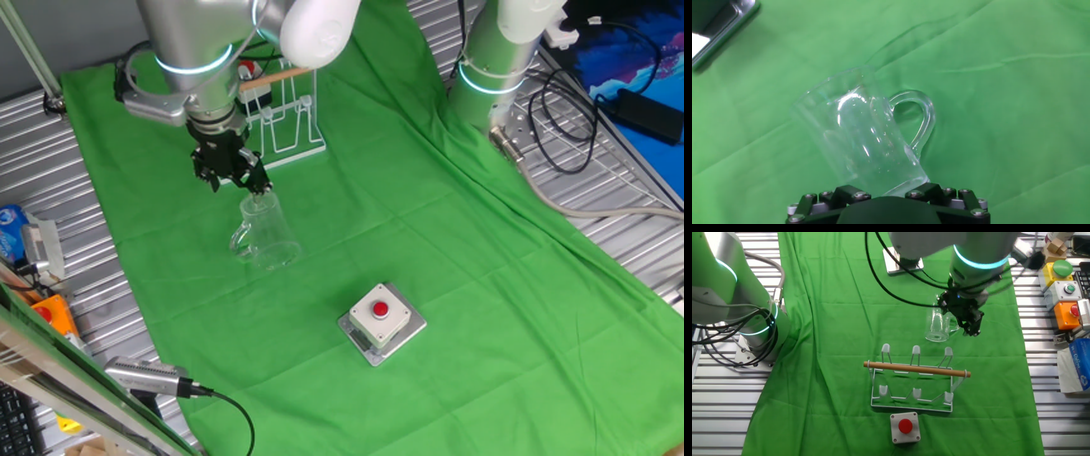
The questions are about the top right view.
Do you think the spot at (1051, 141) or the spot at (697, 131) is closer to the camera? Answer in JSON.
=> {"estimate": "spot at (1051, 141)"}
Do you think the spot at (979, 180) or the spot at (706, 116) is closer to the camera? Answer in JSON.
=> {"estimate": "spot at (979, 180)"}
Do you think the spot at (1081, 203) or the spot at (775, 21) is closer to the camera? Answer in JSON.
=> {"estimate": "spot at (1081, 203)"}
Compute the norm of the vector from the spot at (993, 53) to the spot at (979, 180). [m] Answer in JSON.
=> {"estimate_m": 0.134}
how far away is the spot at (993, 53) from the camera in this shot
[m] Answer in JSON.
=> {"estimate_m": 0.300}
